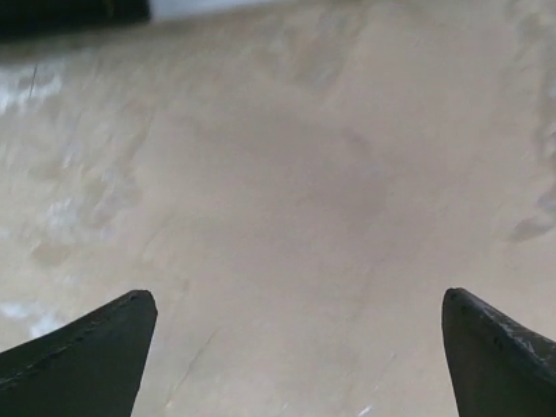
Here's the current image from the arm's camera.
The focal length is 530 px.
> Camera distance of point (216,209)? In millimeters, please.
266 millimeters
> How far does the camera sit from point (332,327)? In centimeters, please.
28.8 centimeters
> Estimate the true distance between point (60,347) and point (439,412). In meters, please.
0.272 meters
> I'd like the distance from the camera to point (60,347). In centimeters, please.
10.1 centimeters
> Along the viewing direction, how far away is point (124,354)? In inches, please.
5.0 inches
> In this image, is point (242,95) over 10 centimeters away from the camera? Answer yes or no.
yes
